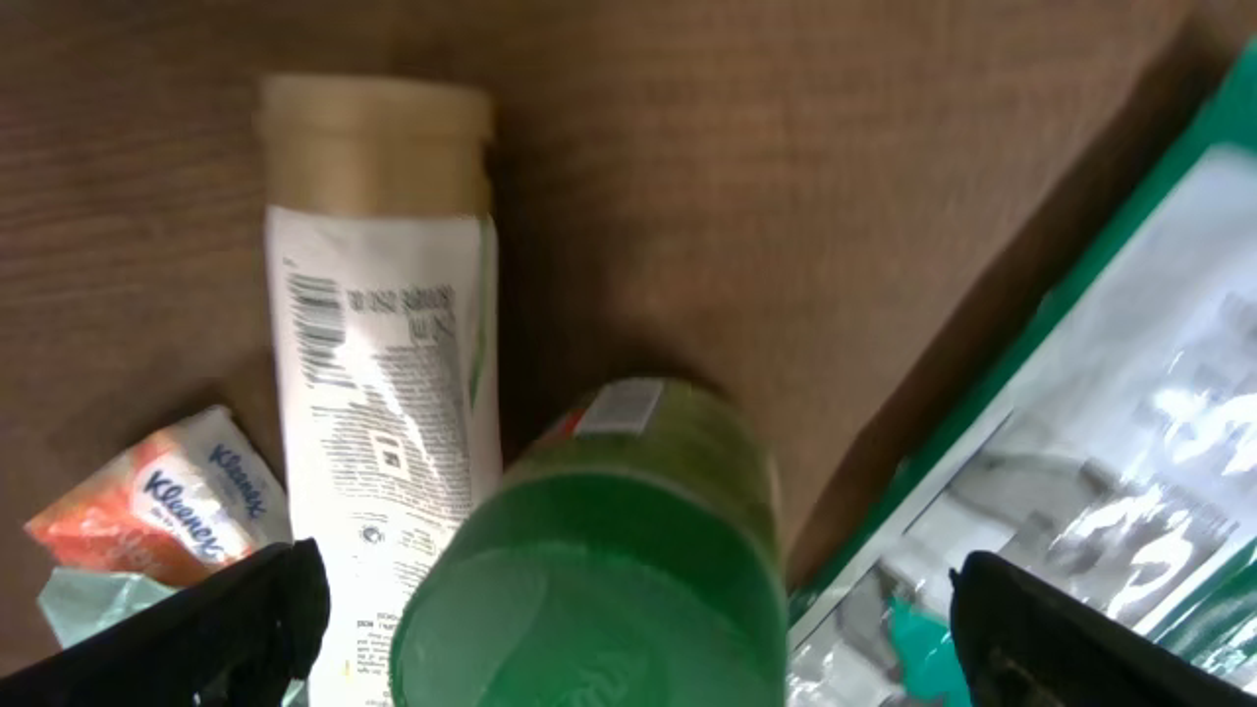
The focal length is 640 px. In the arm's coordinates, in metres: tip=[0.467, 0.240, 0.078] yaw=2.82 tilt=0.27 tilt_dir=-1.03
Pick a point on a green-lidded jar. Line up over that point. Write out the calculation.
Green-lidded jar: pixel (600, 598)
Where the gripper would land: (621, 585)
Offset right in the picture ≈ -0.002 m
Offset up in the picture ≈ 0.002 m
Picture right, in the arm's axes = (cos(yaw), sin(yaw)) = (cos(2.82), sin(2.82)) = (-0.949, 0.316)
Picture up, in the arm's axes = (-sin(yaw), cos(yaw)) = (-0.316, -0.949)
Move = offset right × picture right + offset up × picture up = -0.002 × (-0.949, 0.316) + 0.002 × (-0.316, -0.949) = (0.001, -0.003) m
Goal = tip + move = (0.467, 0.240) + (0.001, -0.003) = (0.468, 0.237) m
Distance to move = √(0.001² + (-0.003)²) = 0.003 m
Lined up already (within 0.02 m)? 0.003 < 0.02, so yes
